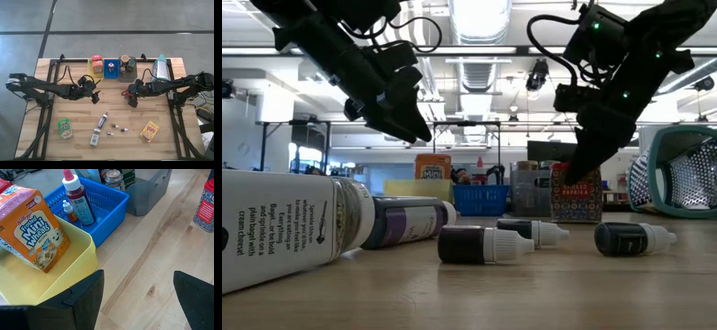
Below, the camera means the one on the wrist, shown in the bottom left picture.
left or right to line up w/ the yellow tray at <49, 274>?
left
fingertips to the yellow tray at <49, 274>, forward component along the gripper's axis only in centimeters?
12.7 cm
